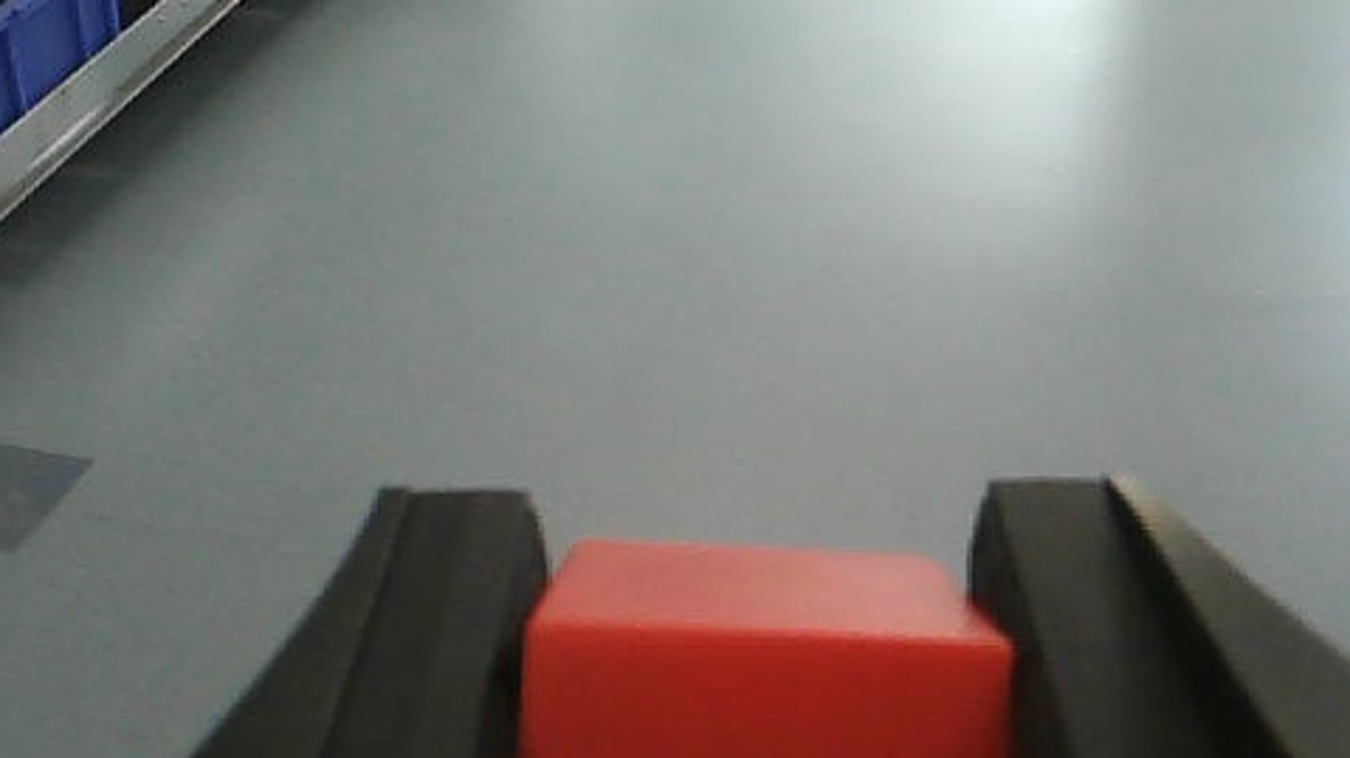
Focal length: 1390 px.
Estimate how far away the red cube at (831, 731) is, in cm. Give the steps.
Real size ~ 3.4 cm
Endpoints: (522, 731), (1007, 731)
Apparent size = 1007 - 522 = 485 px
Depth = focal length * real size / apparent size = 1390 * 3.4 / 485 = 9.7 cm
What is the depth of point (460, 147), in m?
2.04
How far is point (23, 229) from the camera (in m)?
1.91
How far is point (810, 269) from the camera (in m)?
1.77
